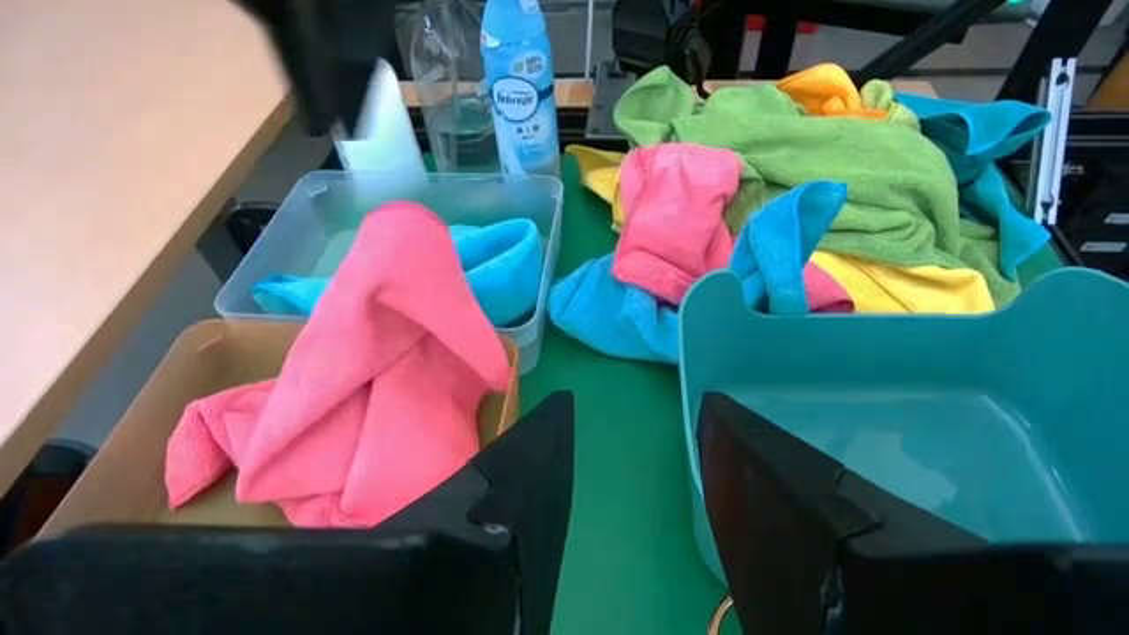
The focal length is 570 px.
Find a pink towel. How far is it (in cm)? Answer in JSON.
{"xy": [680, 177], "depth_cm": 44.9}
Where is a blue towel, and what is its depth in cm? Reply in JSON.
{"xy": [978, 131], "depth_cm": 49.7}
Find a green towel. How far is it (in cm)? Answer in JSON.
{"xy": [900, 228], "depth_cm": 45.0}
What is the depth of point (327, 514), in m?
0.35
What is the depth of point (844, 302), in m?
0.42
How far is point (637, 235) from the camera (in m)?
0.44
